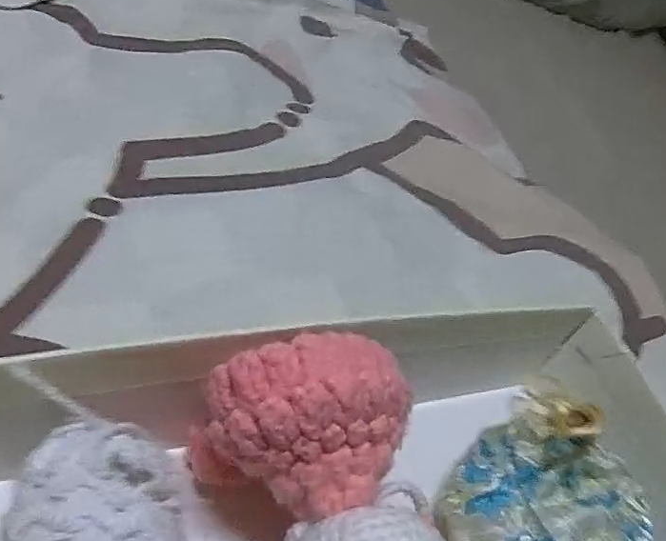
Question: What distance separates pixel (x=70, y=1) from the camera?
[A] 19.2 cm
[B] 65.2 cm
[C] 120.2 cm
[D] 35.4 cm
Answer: D

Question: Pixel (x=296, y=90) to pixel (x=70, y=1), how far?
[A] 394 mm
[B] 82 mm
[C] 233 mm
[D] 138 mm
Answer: D

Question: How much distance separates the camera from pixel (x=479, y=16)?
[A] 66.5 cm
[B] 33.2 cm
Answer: A

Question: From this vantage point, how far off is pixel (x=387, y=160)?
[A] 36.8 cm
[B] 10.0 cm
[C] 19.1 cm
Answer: A

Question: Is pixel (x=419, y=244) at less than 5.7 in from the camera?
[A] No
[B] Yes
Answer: A

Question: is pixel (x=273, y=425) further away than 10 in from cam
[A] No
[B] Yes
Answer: A

